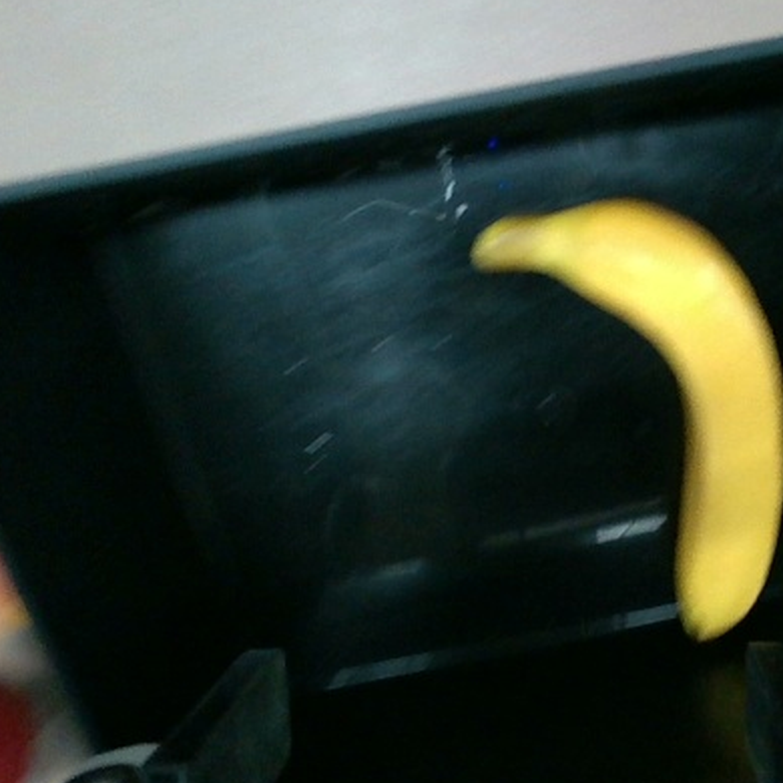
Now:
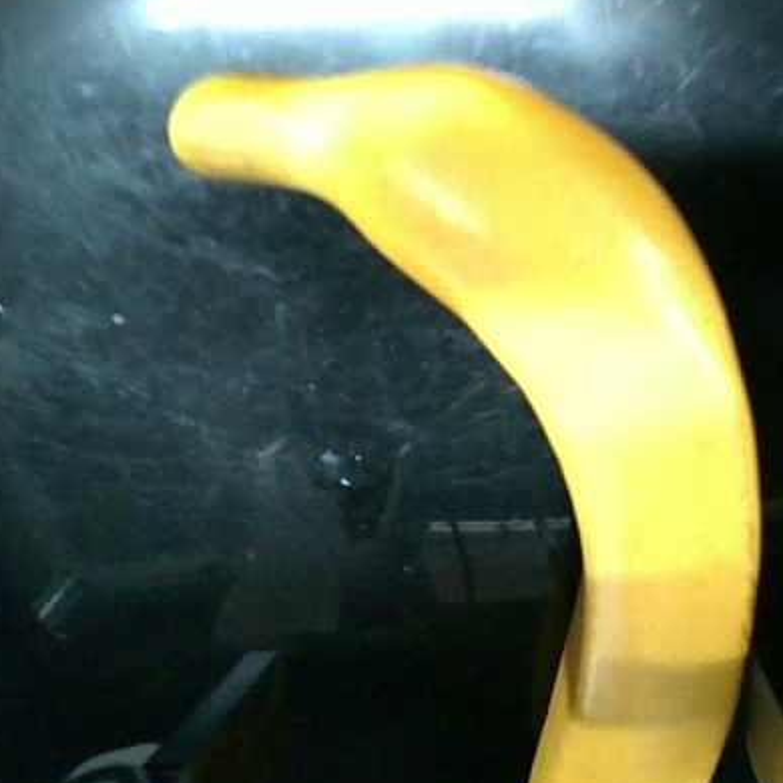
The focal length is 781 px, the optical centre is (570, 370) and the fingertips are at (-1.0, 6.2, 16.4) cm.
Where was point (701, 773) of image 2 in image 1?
[770, 524]
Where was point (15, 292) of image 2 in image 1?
[382, 338]
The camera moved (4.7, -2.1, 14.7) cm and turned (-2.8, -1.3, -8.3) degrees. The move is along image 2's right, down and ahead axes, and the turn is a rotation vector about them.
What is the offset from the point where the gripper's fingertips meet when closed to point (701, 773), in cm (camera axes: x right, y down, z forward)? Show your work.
In image 1: (770, 524)
Lens distortion: small
Without the rotation = (770, 524) rotated by (2.8, 1.3, 8.3) degrees = (765, 514)
Parallax in y = 514 - 773 = -259 px
Pixels from centre = 514 - 370 = 144 px
Depth = (focal length * move down - pixels from centre * move ahead) / parallax = (781 * (-2.1) - 144 * 14.7) / (-259) = (-1640.1 - 2116.8) / (-259) = -3756.9 / (-259) = 14.5 cm
Right of the camera = (x - centre x) * depth / focal length = (701 - 570) * 14.5 / 781 = 2.4 cm
Down from the camera = (y - centre y) * depth / focal length = (773 - 370) * 14.5 / 781 = 7.5 cm
Offset = (right, down, depth) - fingertips = (2.4, 7.5, 14.5) - (-1.0, 6.2, 16.4) = (3.4, 1.3, -1.9) cm
Between the fingers? maybe
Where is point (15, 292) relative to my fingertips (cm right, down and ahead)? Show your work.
In image 1: (382, 338)
Lens distortion: small
Without the rotation = (382, 338) rotated by (2.8, 1.3, 8.3) degrees = (409, 275)
Parallax in x = 409 - 15 = 394 px
Pixels from centre = 409 - 570 = -161 px
Depth = (focal length * move right - pixels from centre * move ahead) / parallax = (781 * 4.7 - (-161) * 14.7) / 394 = (3670.7 - (-2366.7)) / 394 = 6037.4 / 394 = 15.3 cm
Right of the camera = (x - centre x) * depth / focal length = (15 - 570) * 15.3 / 781 = -10.9 cm
Down from the camera = (y - centre y) * depth / focal length = (292 - 370) * 15.3 / 781 = -1.5 cm
Offset = (right, down, depth) - fingertips = (-10.9, -1.5, 15.3) - (-1.0, 6.2, 16.4) = (-9.9, -7.7, -1.1) cm
Between the fingers? no
